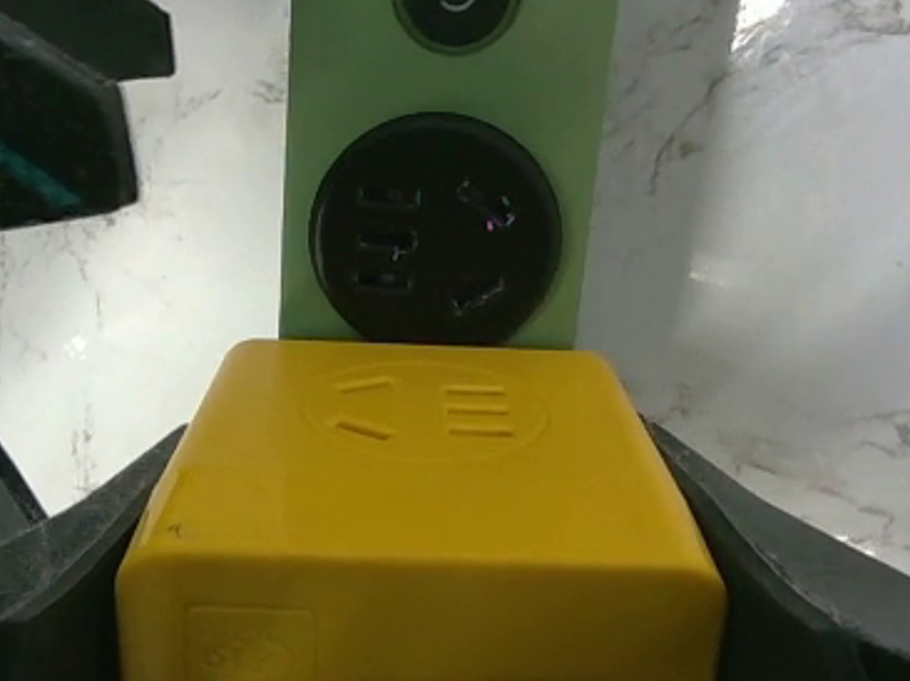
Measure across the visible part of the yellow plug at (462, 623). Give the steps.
Real size ≈ 5.6 cm
Opposite edges: (120, 623), (719, 623)
Size in the image = 719 − 120 = 599 px
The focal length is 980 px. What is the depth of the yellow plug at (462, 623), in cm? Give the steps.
Distance = focal length × real size / size in the image = 980 × 5.6 / 599 = 9.2 cm
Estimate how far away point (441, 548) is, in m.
0.092
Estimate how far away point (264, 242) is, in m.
0.218
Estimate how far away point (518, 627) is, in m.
0.092
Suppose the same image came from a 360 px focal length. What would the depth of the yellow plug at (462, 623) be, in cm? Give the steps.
Distance = focal length × real size / size in the image = 360 × 5.6 / 599 = 3.4 cm
